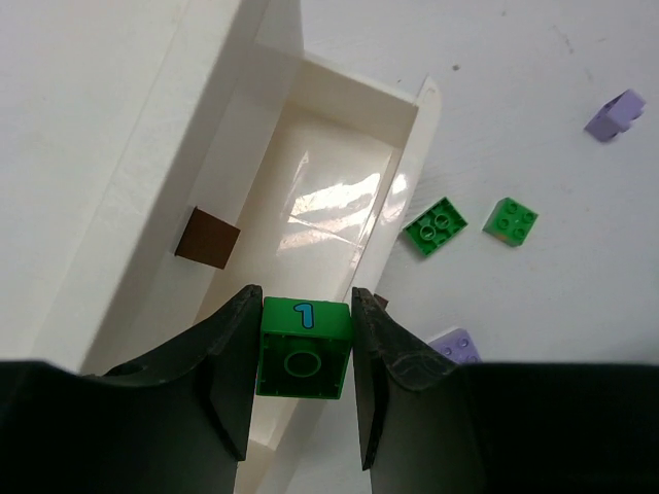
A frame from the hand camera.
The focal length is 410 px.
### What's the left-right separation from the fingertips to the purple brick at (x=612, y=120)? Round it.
Right by 26 centimeters

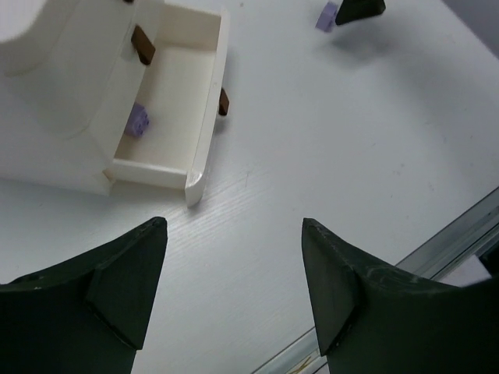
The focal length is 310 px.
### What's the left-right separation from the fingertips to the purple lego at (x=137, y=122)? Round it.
Left by 13 centimeters

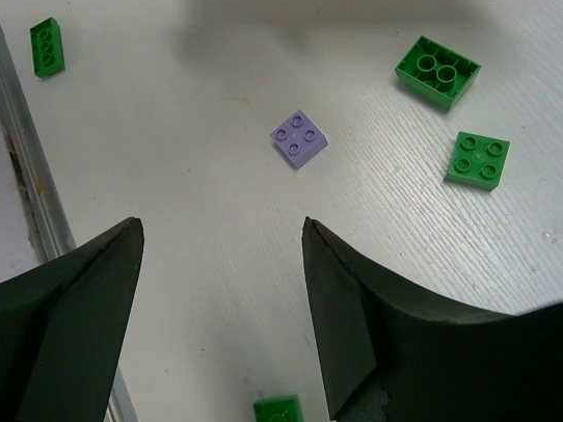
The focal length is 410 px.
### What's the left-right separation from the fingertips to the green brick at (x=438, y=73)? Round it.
Right by 15 centimeters

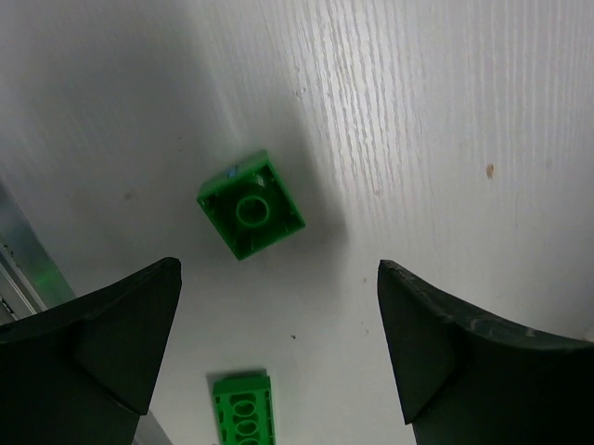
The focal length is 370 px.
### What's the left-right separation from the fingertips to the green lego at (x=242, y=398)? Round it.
Left by 2 centimeters

